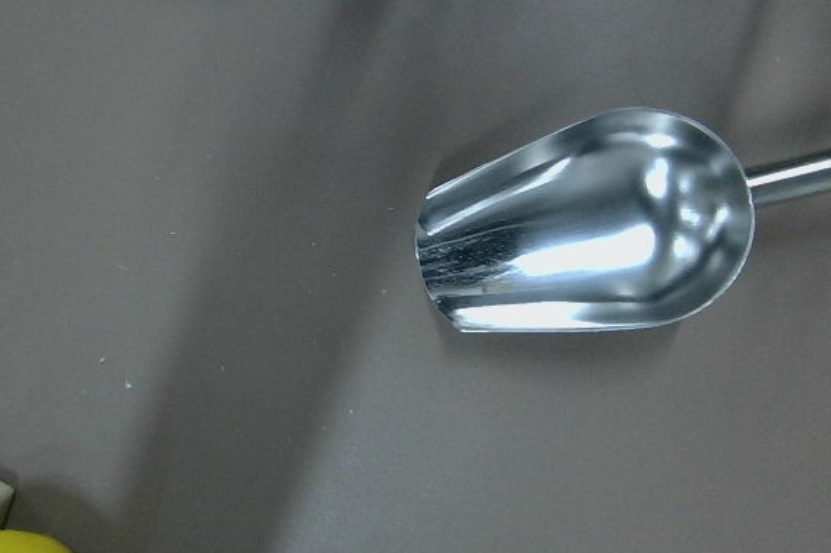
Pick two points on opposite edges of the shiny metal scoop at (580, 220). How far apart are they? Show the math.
Actual size: about 14.7 cm
Edges: (417, 225), (754, 215)
Size in pixels = sqrt((754 - 417)^2 + (225 - 215)^2) = 337 px
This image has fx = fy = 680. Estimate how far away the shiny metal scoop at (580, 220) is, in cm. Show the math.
Depth = focal length * actual size / size in pixels = 680 * 14.7 / 337 = 29.7 cm
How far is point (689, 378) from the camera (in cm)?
33.3
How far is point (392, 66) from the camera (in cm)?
34.9
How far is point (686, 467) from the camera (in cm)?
33.2
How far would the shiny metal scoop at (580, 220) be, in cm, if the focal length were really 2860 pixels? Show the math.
Depth = focal length * actual size / size in pixels = 2860 * 14.7 / 337 = 124.8 cm
